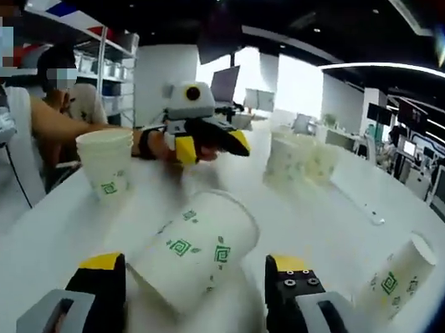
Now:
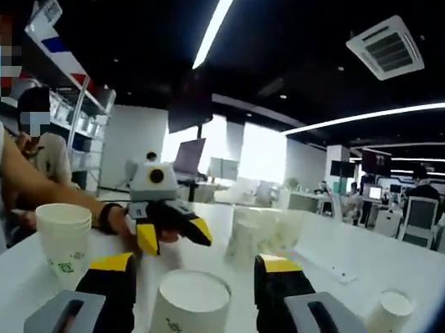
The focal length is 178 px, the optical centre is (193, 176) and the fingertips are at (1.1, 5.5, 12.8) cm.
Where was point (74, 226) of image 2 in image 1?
[115, 143]
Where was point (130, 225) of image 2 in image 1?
[169, 141]
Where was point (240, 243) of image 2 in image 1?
[279, 161]
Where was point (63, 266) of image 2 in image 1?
[107, 187]
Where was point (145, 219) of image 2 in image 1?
[183, 133]
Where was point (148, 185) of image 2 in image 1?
[185, 103]
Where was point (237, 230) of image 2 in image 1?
[276, 149]
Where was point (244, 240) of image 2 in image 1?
[283, 159]
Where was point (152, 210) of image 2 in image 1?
[190, 126]
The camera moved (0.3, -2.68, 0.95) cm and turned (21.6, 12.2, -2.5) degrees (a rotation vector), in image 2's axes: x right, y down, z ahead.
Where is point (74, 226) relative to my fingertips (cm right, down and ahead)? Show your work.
Match in image 1: (115, 143)
Lens distortion: too large to triangulate
Estimated depth ~ 14.3 cm
Right of the camera ~ -11.9 cm
Down from the camera ~ 5.1 cm
Offset = (right, down, depth) - fingertips = (-11.9, 5.1, 14.3) - (1.1, 5.5, 12.8) = (-13.0, -0.4, 1.5) cm
Between the fingers? no
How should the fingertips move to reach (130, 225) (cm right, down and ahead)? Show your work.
Match in image 1: (169, 141)
Lens distortion: too large to triangulate
Estimated depth ~ 21.9 cm
Right of the camera ~ -8.2 cm
Down from the camera ~ 6.6 cm
Offset = (right, down, depth) - fingertips = (-8.2, 6.6, 21.9) - (1.1, 5.5, 12.8) = (-9.3, 1.1, 9.1) cm
Between the fingers? no
